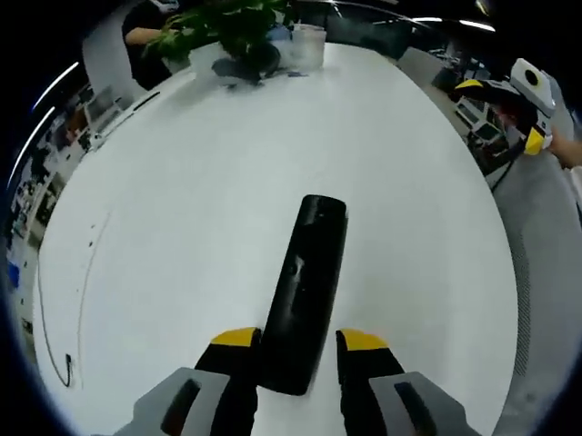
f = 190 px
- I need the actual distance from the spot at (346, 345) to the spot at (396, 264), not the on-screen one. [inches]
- The spot at (346, 345) and the spot at (396, 264) are 3.4in apart.
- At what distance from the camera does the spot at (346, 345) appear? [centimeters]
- Measured from the camera, the spot at (346, 345) is 8.7cm away.
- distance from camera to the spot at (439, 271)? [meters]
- The spot at (439, 271) appears at a camera distance of 0.141m.
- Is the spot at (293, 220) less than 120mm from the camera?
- no
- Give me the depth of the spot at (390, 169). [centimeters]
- The spot at (390, 169) lies at roughly 19.3cm from the camera.
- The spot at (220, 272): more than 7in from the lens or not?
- no
